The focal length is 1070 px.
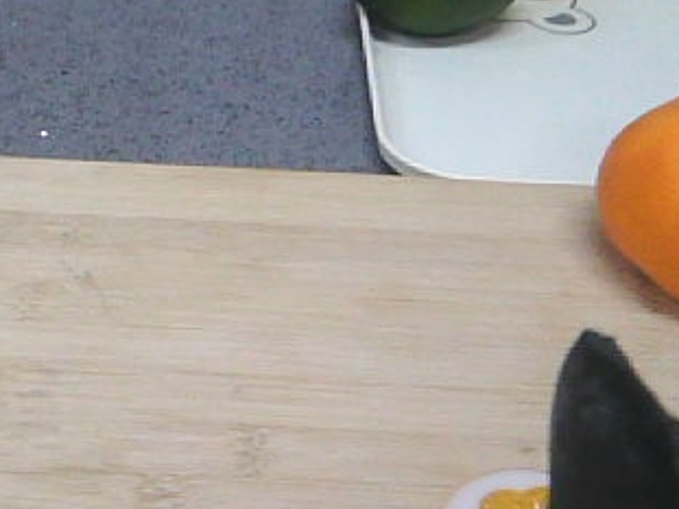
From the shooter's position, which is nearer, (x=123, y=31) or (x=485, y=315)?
(x=485, y=315)

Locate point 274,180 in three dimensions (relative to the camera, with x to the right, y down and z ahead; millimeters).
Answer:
(-24, -28, 396)

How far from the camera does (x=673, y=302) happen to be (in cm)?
36.5

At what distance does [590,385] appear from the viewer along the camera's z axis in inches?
4.09

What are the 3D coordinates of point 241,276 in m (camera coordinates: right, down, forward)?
(-0.032, 0.007, 0.351)

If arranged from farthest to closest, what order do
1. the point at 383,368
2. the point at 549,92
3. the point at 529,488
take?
the point at 549,92 → the point at 383,368 → the point at 529,488

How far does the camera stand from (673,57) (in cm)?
53.5

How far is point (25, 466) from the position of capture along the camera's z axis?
0.917 ft

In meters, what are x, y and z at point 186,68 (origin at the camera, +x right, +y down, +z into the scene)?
(-0.071, -0.087, 0.492)

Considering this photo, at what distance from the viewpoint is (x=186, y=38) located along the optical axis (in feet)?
1.694

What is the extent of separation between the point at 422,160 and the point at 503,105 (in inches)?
2.57

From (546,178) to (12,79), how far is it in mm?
236

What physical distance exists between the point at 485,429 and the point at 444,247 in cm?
8.2

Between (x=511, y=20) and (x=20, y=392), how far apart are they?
1.149ft

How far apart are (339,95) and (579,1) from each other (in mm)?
170

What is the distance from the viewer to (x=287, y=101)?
0.475m

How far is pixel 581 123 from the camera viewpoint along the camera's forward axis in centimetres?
47.8

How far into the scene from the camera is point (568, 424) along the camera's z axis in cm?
10.7

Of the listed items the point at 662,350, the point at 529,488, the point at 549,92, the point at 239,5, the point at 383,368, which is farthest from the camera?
the point at 239,5

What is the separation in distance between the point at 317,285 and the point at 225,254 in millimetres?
33

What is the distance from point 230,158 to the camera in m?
0.433

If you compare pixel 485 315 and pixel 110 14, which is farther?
pixel 110 14

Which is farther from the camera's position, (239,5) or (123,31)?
(239,5)
